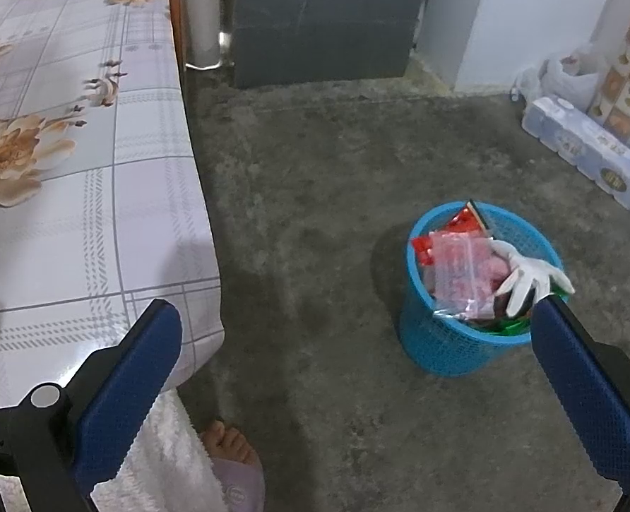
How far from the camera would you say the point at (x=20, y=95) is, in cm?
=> The depth is 27.8 centimetres.
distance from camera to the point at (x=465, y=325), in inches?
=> 19.0 inches from the camera.
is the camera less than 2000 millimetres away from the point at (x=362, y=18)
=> yes
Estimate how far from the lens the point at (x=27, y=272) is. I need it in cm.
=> Maybe 18.3 centimetres.
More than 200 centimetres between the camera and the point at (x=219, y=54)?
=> no
